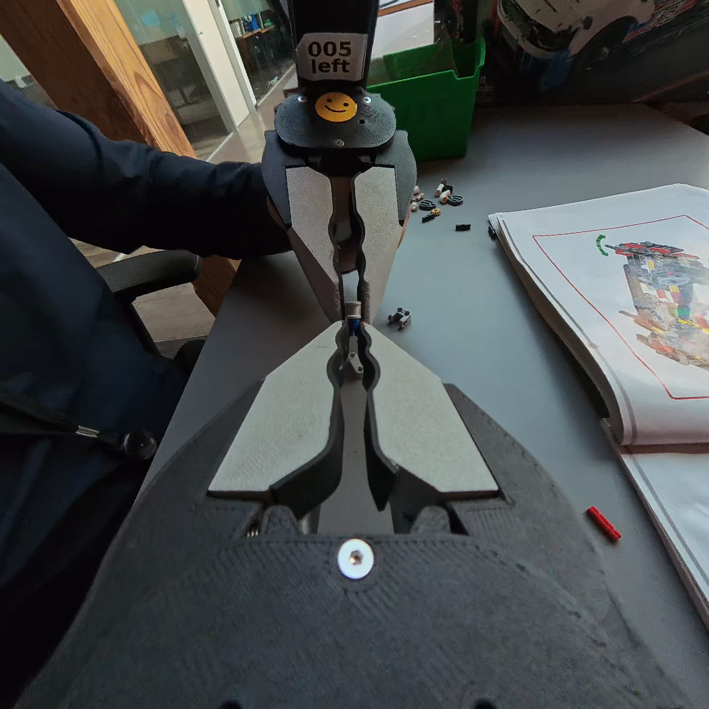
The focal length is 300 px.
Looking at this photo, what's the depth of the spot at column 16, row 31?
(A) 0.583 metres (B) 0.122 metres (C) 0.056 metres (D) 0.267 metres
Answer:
(A) 0.583 metres
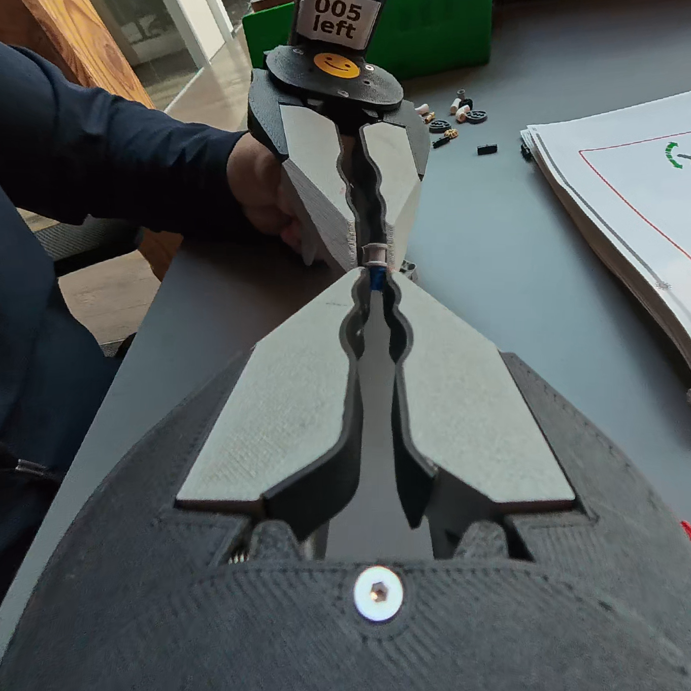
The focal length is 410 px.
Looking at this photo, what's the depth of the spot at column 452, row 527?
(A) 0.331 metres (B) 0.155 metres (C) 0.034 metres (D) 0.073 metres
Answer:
(D) 0.073 metres
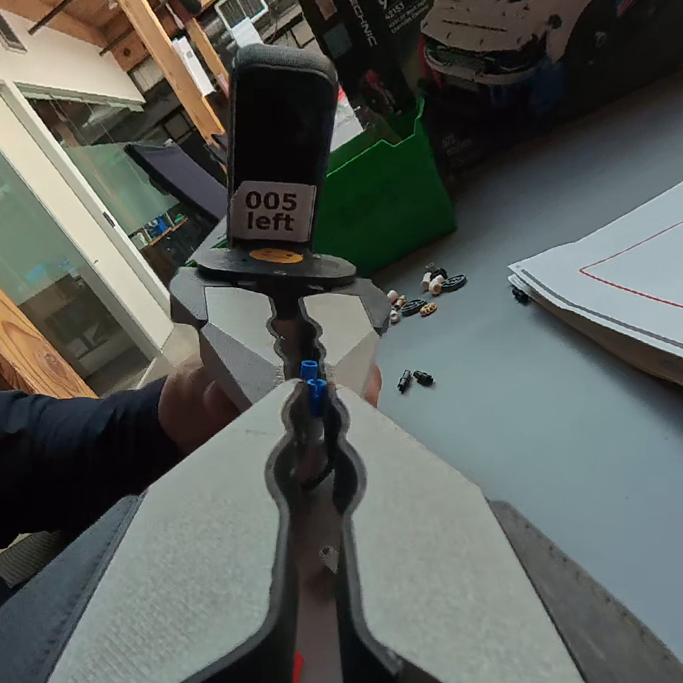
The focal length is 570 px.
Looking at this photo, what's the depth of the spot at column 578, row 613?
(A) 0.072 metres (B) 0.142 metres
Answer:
(A) 0.072 metres
